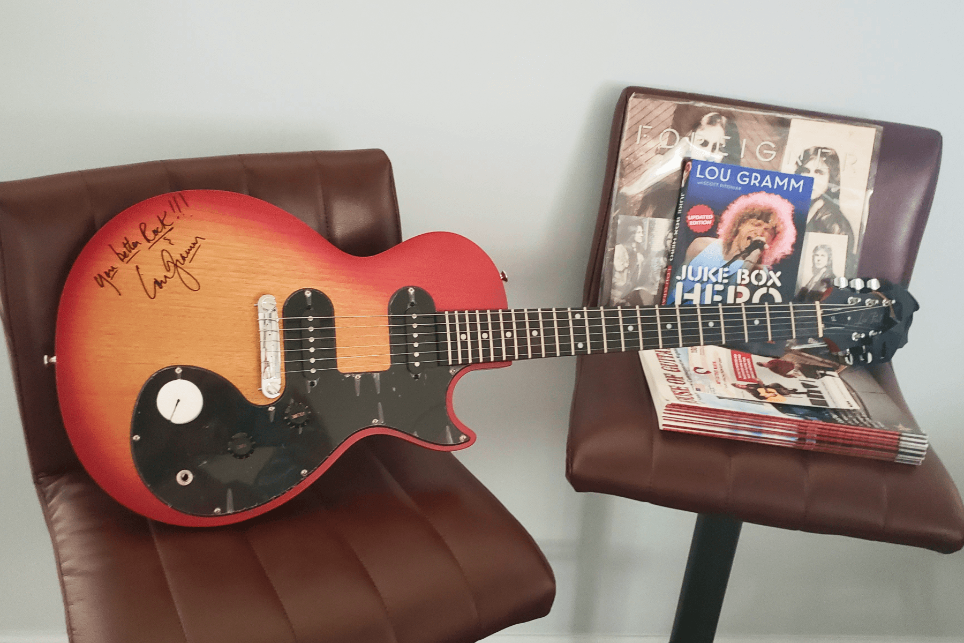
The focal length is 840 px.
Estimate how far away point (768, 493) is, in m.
0.871
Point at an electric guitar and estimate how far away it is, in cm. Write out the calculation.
Position in the image: (328, 346)
Edge pixels: (56, 364), (912, 306)
Size in the image = sqrt((912 - 56)**2 + (364 - 306)**2) = 858 px
Actual size ~ 85.6 cm
Distance = focal length * actual size / size in the image = 840 * 85.6 / 858 = 83.8 cm
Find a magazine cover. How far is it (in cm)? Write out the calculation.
Position in the image: (699, 394)
Edge pixels: (643, 371), (919, 427)
Size in the image = sqrt((919 - 643)**2 + (427 - 371)**2) = 282 px
Actual size ~ 31.2 cm
Distance = focal length * actual size / size in the image = 840 * 31.2 / 282 = 92.9 cm
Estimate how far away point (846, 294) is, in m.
0.974
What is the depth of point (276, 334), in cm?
83.5
